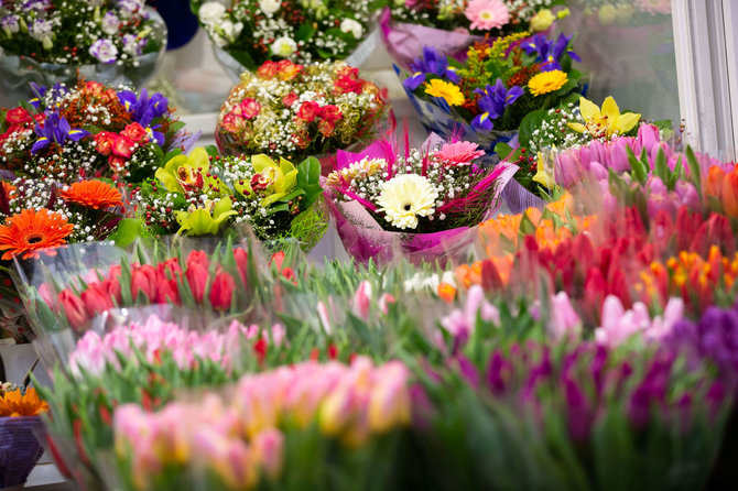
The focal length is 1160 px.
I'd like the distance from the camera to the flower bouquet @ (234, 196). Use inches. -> About 69.9 inches
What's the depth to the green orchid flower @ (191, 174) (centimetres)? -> About 176.5 centimetres
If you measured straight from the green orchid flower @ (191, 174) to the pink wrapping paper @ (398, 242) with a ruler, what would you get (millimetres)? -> About 340 millimetres
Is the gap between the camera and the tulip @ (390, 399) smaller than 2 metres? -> Yep
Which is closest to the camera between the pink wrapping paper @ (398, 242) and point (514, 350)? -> Point (514, 350)
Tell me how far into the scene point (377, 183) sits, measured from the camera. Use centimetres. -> About 180.5 centimetres
